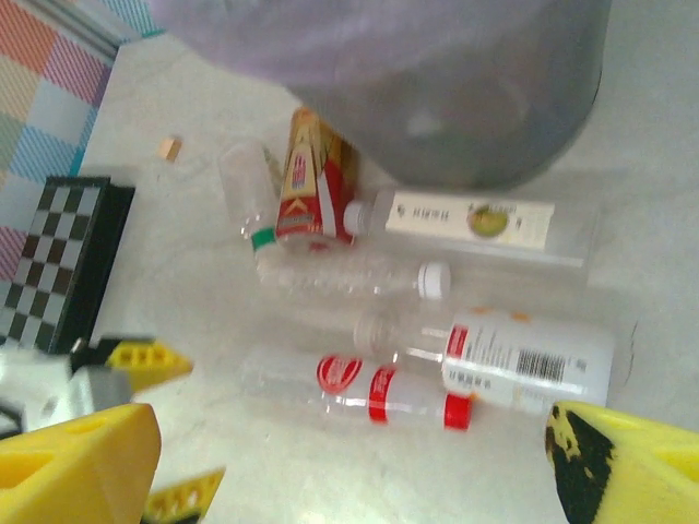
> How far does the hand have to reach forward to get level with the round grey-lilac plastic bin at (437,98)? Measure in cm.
19
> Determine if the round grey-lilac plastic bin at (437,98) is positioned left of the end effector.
Nope.
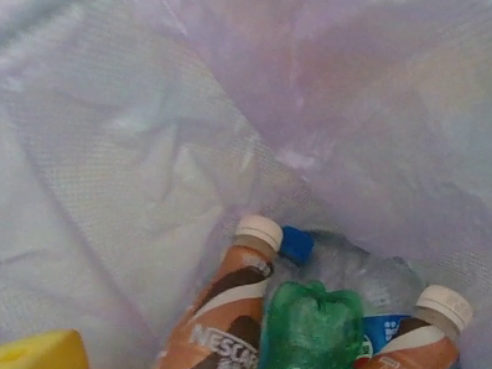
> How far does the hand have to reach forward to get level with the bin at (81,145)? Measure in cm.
12
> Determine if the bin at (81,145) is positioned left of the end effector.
Yep.
